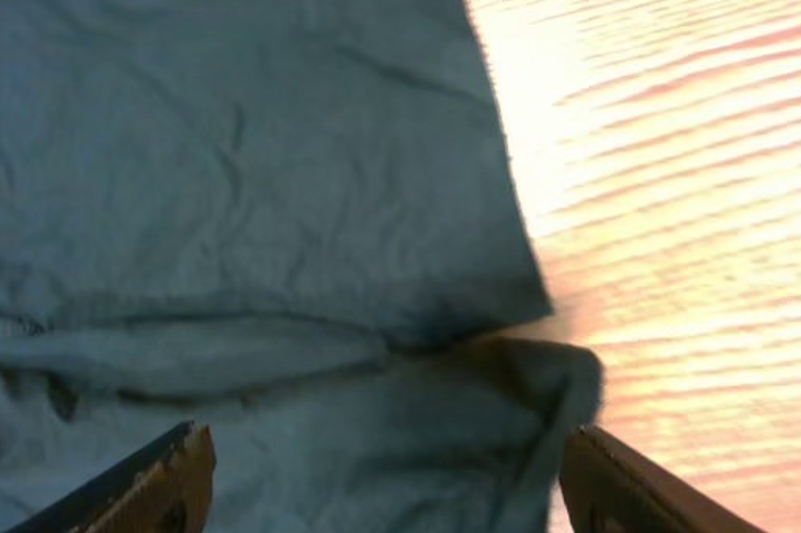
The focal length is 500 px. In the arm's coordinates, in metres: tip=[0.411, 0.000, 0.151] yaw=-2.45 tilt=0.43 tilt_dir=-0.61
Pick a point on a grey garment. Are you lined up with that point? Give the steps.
Grey garment: pixel (209, 222)
Spot straight below the gripper: (424, 332)
Gap right in the image ≈ -0.109 m
Gap up in the image ≈ 0.054 m
Image right, in the arm's axes = (cos(yaw), sin(yaw)) = (cos(-2.45), sin(-2.45)) = (-0.770, -0.638)
Image up, in the arm's axes = (-sin(yaw), cos(yaw)) = (0.638, -0.770)
Move = gap right · image right + gap up · image up = -0.109 · (-0.770, -0.638) + 0.054 · (0.638, -0.770) = (0.118, 0.028) m
New position = tip + move = (0.411, 0.000) + (0.118, 0.028) = (0.529, 0.028) m
Distance to move = √(0.118² + 0.028²) = 0.121 m
Lined up (within 0.02 m)? 0.121 ≥ 0.02, so no
